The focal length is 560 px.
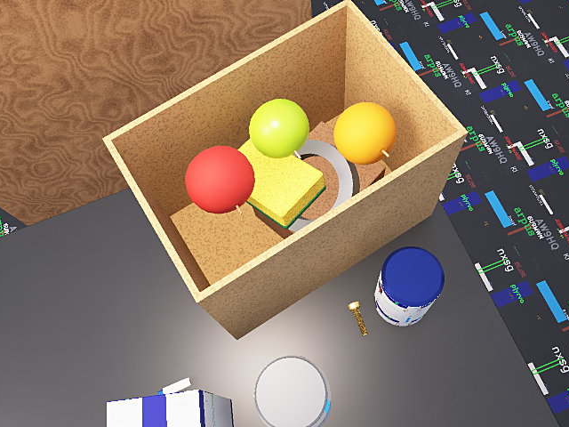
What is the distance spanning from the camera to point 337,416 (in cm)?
66.1

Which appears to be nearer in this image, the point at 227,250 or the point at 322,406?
the point at 322,406

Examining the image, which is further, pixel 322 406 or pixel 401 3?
pixel 401 3

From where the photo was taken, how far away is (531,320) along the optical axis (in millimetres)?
1476

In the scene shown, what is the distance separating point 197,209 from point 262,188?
0.621ft

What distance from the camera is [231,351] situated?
2.293 ft

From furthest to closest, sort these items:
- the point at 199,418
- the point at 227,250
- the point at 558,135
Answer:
the point at 558,135
the point at 227,250
the point at 199,418

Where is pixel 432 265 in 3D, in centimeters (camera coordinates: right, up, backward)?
(15.6, -5.5, -59.3)

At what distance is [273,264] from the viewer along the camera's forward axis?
1.748 feet

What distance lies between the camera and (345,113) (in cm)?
59.7

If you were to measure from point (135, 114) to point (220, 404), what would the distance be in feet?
2.45

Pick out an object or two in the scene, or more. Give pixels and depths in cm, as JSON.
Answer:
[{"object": "plug", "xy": [176, 387], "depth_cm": 68.1}, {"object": "sponge", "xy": [282, 186], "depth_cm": 60.2}, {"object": "bolt", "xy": [357, 317], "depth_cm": 69.1}, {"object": "jar", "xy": [292, 393], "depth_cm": 54.5}]

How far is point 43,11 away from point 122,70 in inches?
7.77

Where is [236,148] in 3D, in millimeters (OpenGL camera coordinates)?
(-61, 83, -719)

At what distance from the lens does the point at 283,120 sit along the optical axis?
57.3cm

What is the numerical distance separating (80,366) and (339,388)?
324mm

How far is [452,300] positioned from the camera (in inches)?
27.51

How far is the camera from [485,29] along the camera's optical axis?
1.81 meters
